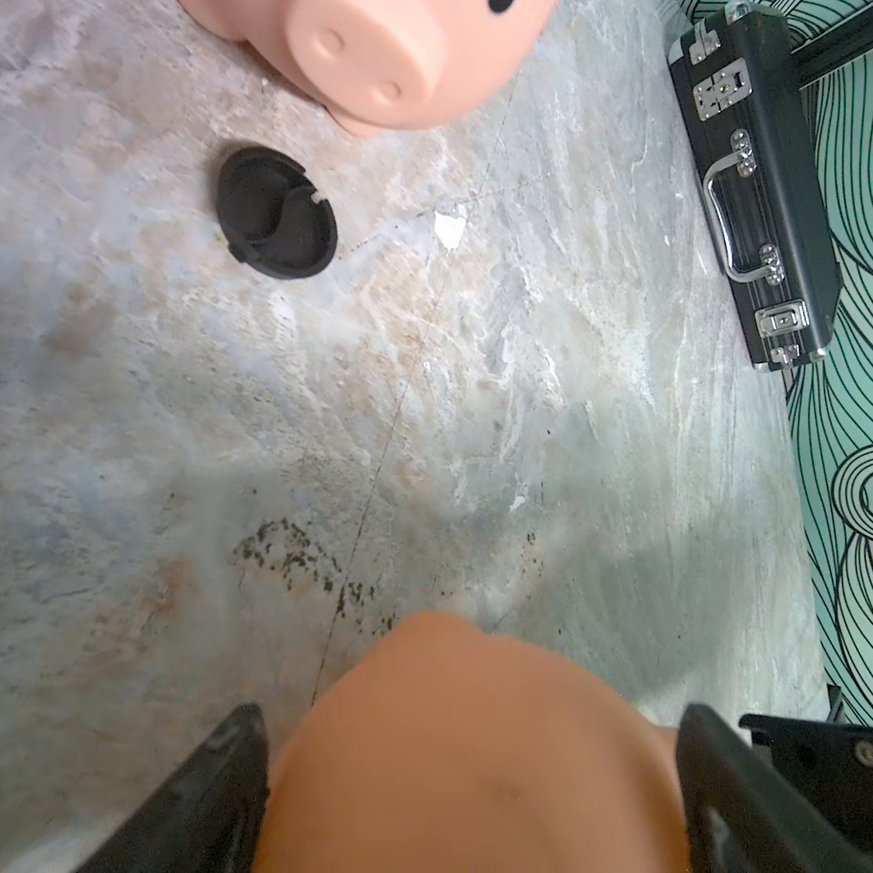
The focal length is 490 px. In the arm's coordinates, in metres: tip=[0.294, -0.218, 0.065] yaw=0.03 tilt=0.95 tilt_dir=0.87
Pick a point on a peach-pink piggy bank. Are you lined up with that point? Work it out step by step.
Peach-pink piggy bank: at (394, 62)
Spot straight below the gripper: (318, 666)
Gap right in the image ≈ -0.014 m (measured parallel to the ground, though from here the point appears right of the landing spot)
Gap up in the image ≈ 0.136 m
Image right, in the arm's axes = (cos(yaw), sin(yaw)) = (cos(0.03), sin(0.03)) = (1.000, 0.030)
Image up, in the arm's axes = (-sin(yaw), cos(yaw)) = (-0.030, 1.000)
Move = gap right × image right + gap up × image up = -0.014 × (1.000, 0.030) + 0.136 × (-0.030, 1.000) = (-0.018, 0.136) m
Target = tip + move = (0.294, -0.218) + (-0.018, 0.136) = (0.276, -0.082) m
Length of the move = √((-0.018)² + 0.136²) = 0.137 m
Lined up (within 0.02 m)? 0.137 ≥ 0.02, so no
